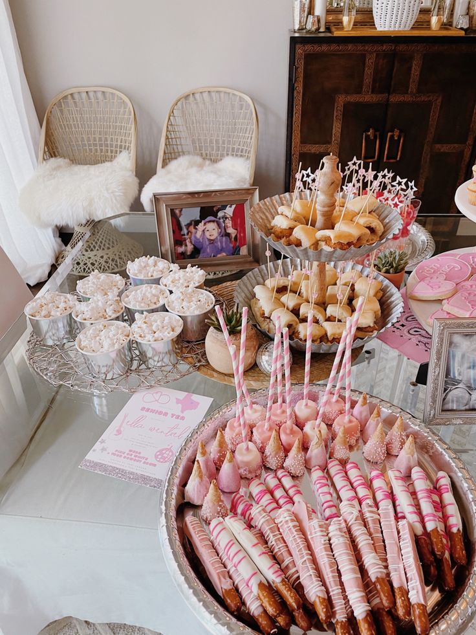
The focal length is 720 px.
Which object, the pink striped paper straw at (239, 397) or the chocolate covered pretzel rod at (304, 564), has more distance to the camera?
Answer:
the pink striped paper straw
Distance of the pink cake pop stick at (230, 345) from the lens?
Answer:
0.968 meters
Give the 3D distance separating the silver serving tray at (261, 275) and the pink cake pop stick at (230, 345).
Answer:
0.416 meters
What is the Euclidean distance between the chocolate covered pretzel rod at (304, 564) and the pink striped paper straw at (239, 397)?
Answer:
0.240 meters
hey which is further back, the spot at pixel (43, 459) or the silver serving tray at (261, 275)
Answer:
the silver serving tray at (261, 275)
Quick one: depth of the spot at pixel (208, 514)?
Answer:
0.948 meters
